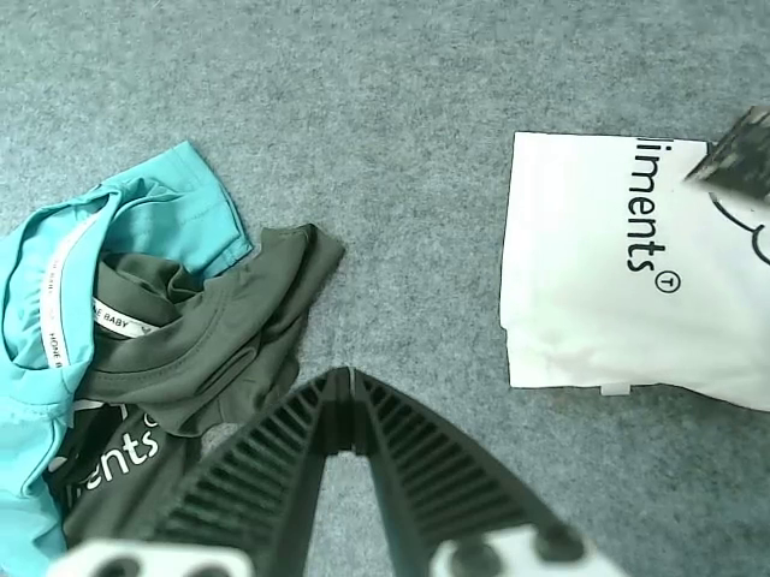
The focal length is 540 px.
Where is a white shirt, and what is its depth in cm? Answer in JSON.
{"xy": [626, 325], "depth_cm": 28.3}
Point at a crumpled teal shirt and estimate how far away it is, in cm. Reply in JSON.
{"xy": [73, 265], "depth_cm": 28.9}
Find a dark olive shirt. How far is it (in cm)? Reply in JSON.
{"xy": [227, 325], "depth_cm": 29.8}
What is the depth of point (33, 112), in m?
0.41
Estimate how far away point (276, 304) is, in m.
0.30
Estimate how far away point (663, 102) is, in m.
0.31
